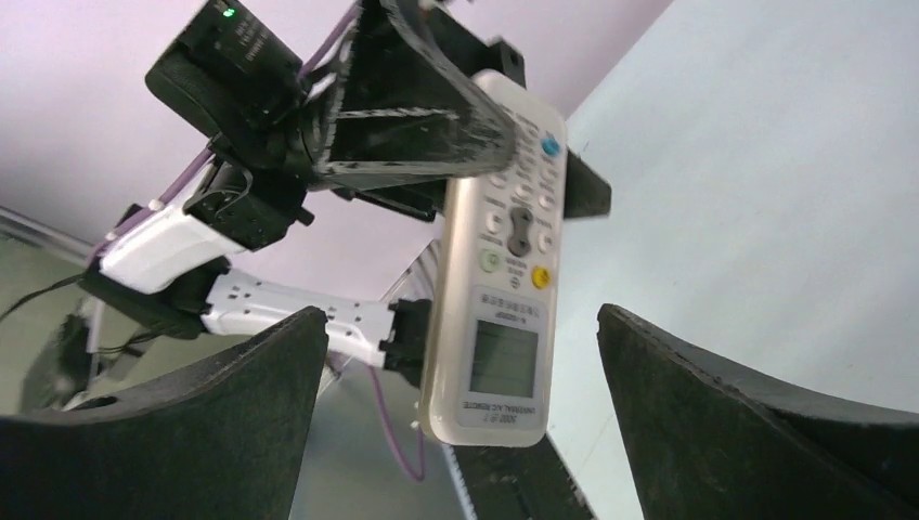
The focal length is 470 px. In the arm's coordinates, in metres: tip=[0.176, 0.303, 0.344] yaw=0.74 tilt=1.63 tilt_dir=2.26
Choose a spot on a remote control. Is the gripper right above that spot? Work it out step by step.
Remote control: pixel (487, 374)
Spot straight below the gripper: (461, 315)
Gap right in the picture: about -0.001 m
Gap up in the picture: about -0.016 m
Picture right, in the arm's axes = (cos(yaw), sin(yaw)) = (cos(0.74), sin(0.74)) = (0.738, 0.674)
Picture up, in the arm's axes = (-sin(yaw), cos(yaw)) = (-0.674, 0.738)
Move = gap right * picture right + gap up * picture up = -0.001 * (0.738, 0.674) + (-0.016) * (-0.674, 0.738) = (0.010, -0.012) m
Goal = tip + move = (0.176, 0.303) + (0.010, -0.012) = (0.186, 0.291) m
Length of the move = sqrt(0.010^2 + (-0.012)^2) = 0.016 m
Lined up (within 0.02 m)? 0.016 < 0.02, so yes
